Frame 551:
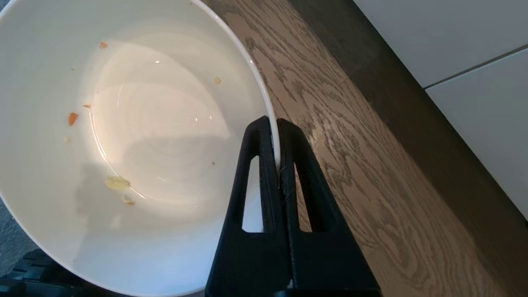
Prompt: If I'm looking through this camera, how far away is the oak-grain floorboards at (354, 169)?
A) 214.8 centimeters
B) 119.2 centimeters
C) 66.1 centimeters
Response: C

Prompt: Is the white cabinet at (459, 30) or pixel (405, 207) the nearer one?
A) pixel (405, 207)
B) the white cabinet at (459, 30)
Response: B

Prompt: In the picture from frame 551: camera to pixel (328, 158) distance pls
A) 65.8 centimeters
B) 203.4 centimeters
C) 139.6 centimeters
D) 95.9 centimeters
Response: A

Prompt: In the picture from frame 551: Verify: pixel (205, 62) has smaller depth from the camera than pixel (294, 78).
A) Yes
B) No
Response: A

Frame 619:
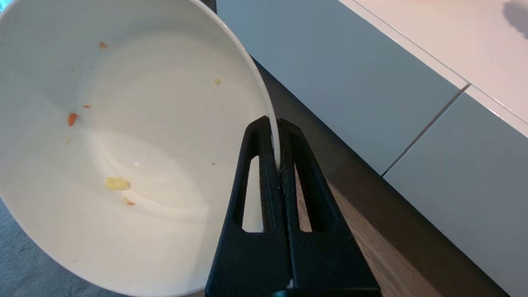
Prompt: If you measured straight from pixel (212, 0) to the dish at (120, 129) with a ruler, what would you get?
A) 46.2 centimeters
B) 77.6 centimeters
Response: B

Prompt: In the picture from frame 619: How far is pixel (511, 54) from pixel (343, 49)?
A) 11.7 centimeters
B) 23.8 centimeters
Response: B

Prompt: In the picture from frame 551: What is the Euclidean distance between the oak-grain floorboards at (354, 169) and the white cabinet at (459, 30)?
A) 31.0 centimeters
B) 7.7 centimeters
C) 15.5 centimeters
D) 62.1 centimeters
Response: A

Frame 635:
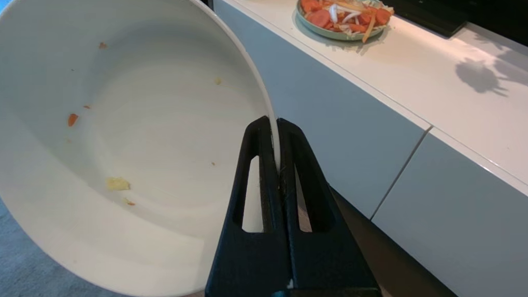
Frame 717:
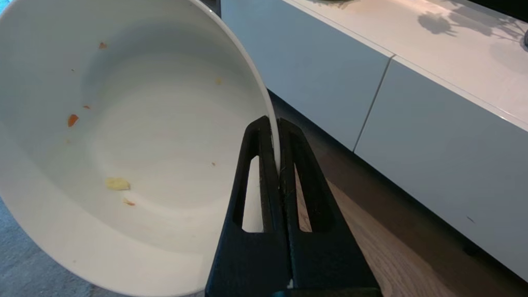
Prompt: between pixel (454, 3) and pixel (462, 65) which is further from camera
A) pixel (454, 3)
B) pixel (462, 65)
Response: A

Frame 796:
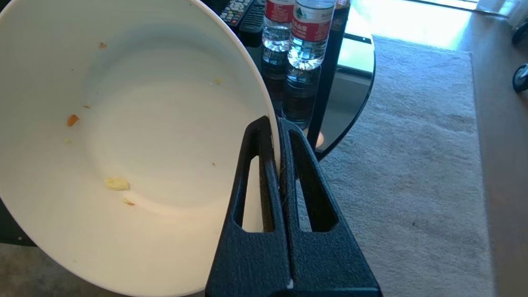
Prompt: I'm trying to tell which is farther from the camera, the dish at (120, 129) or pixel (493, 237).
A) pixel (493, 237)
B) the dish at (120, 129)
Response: A

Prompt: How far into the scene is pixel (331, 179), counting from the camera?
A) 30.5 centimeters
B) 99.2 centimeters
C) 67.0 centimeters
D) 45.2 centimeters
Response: B

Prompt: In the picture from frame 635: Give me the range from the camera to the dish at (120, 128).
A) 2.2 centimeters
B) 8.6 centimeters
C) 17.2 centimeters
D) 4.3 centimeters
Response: C

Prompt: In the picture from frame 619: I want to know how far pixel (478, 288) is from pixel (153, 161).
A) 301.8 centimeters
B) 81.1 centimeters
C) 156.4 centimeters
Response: B

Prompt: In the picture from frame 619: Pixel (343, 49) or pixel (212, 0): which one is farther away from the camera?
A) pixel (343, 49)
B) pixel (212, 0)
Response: B

